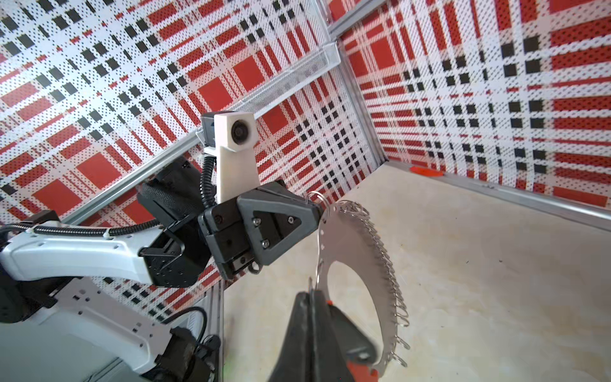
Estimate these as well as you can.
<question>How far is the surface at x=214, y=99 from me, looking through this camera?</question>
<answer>Approximately 63.2 cm</answer>
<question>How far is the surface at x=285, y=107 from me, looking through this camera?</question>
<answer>Approximately 71.1 cm</answer>
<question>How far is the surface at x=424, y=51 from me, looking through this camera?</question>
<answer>Approximately 48.5 cm</answer>
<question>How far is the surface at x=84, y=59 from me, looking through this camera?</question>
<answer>Approximately 51.6 cm</answer>
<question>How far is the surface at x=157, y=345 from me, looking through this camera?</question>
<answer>Approximately 39.1 cm</answer>
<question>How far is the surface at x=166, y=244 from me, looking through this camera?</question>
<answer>Approximately 26.7 cm</answer>
